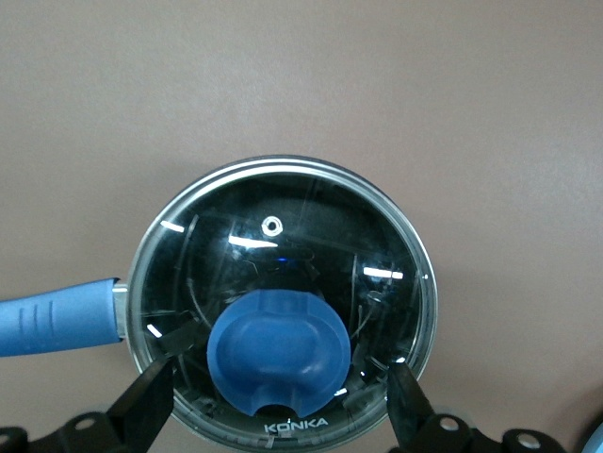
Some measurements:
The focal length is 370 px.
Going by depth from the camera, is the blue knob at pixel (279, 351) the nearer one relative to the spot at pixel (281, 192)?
yes
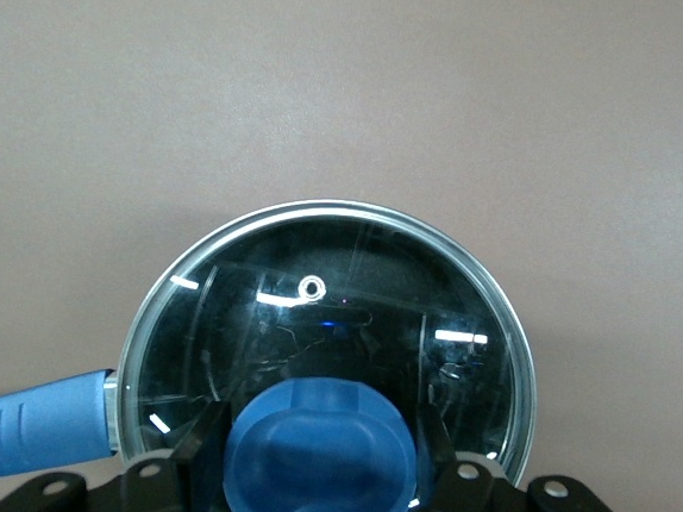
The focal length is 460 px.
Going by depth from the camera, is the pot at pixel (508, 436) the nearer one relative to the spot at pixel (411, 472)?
no
